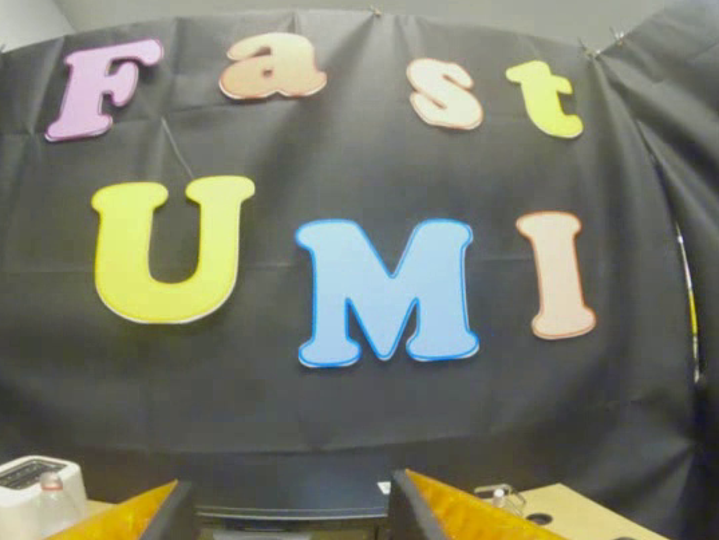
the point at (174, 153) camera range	85.8 centimeters.
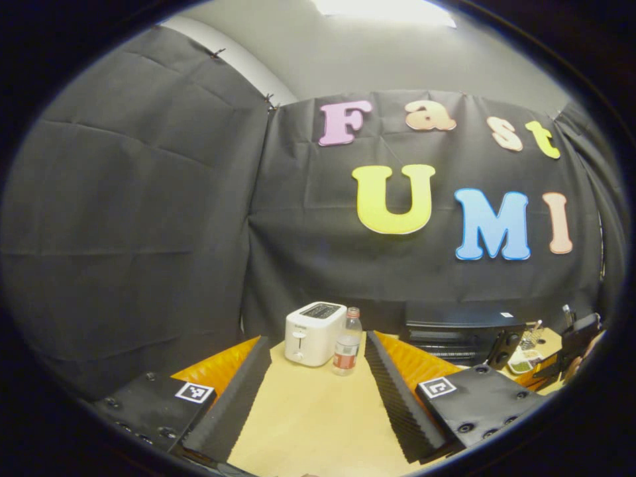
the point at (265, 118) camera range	110.4 centimeters.
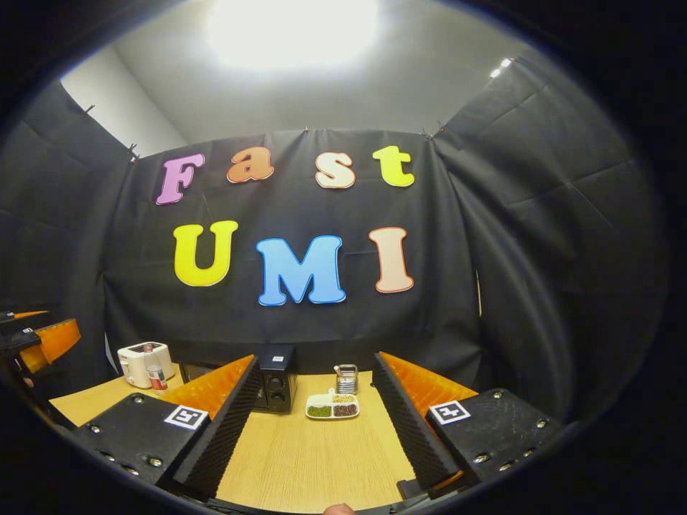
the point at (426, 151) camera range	106.1 centimeters.
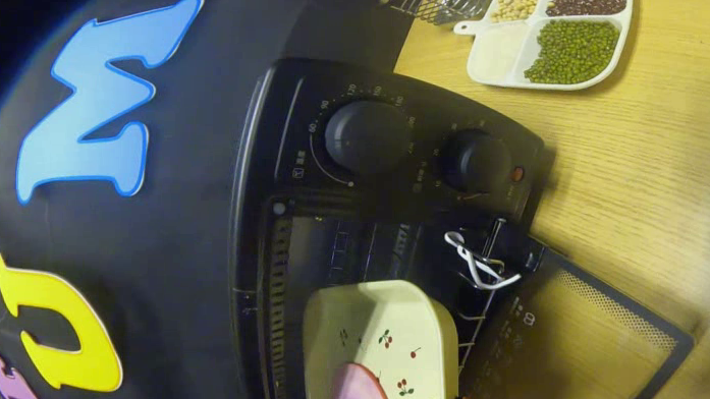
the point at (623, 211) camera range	14.1 centimeters.
